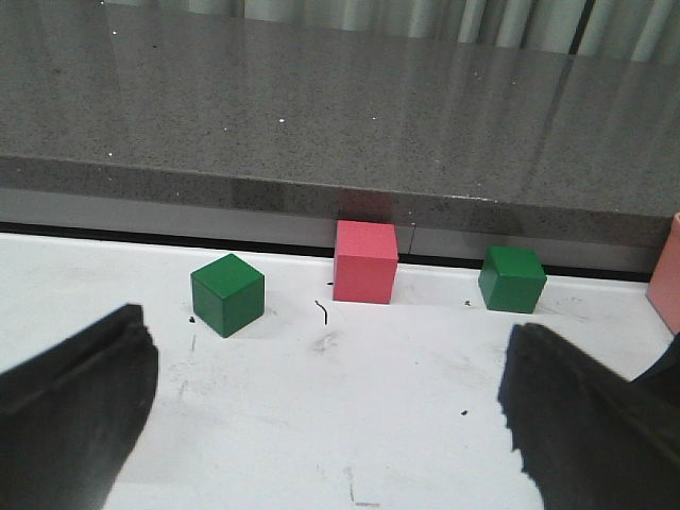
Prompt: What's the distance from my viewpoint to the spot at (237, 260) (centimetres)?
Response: about 49 centimetres

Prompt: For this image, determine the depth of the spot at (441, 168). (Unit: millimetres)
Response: about 589 millimetres

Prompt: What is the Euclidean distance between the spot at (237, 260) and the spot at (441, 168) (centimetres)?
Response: about 25 centimetres

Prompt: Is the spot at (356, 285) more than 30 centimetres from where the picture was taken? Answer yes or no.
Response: yes

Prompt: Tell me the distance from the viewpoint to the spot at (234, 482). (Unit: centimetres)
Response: about 37 centimetres

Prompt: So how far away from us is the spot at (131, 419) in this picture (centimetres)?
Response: about 9 centimetres

